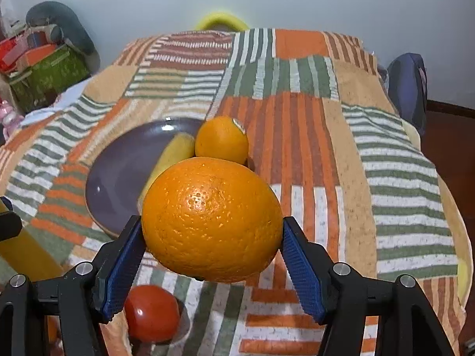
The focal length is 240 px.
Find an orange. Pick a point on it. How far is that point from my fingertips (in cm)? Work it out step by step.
Where the fingertips would meet: at (212, 228), depth ≈ 12.9 cm
Orange: at (212, 220), depth ≈ 8.5 cm
Ahead = object depth - fingertip depth = 8.5 - 12.9 = -4.4 cm
Right of the fingertips ≈ 0.0 cm
Down from the fingertips ≈ -1.5 cm
Distance = √(ahead² + right² + down²) = √((-4.4)² + 0.0² + (-1.5)²) = 4.6 cm
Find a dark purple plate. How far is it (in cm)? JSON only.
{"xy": [120, 171], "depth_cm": 29.2}
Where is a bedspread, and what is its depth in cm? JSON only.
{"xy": [340, 162], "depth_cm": 25.6}
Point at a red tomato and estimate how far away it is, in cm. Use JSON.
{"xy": [151, 309], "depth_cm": 14.4}
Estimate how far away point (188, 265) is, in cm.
8.9
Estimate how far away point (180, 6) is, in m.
1.140
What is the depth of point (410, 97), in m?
0.876
